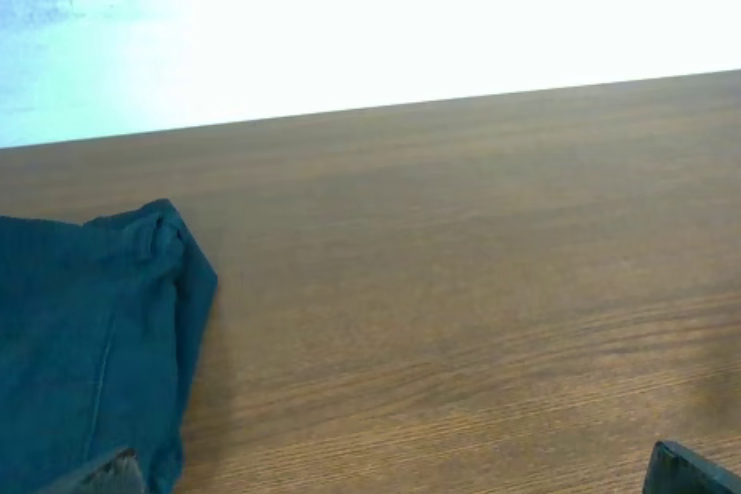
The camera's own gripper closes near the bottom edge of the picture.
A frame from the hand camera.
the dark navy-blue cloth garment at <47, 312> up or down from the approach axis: down
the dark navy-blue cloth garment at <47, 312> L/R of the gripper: left
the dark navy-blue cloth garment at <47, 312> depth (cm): 29
